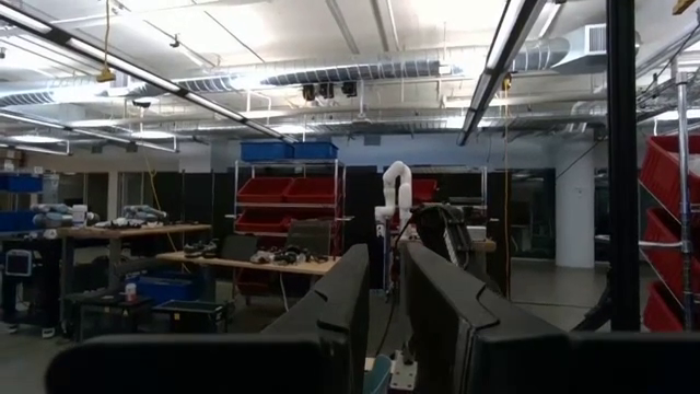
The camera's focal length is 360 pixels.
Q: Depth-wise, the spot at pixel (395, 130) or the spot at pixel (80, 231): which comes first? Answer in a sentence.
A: Of the spot at pixel (395, 130) and the spot at pixel (80, 231), the camera is closer to the spot at pixel (80, 231).
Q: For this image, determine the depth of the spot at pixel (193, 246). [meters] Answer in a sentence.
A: The spot at pixel (193, 246) appears at a camera distance of 3.31 m.
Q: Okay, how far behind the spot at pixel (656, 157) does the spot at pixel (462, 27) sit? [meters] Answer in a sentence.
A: The distance from the camera to the spot at pixel (462, 27) exceeds that to the spot at pixel (656, 157) by 1.90 m.
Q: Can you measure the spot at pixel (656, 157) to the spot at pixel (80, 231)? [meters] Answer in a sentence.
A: Going straight from the spot at pixel (656, 157) to the spot at pixel (80, 231) covers 4.10 m.
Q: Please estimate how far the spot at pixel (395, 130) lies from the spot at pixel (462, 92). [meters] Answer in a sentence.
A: The Euclidean distance from the spot at pixel (395, 130) to the spot at pixel (462, 92) measures 1.01 m.
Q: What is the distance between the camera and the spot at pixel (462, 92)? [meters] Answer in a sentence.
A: The spot at pixel (462, 92) sits 4.52 m from the camera.
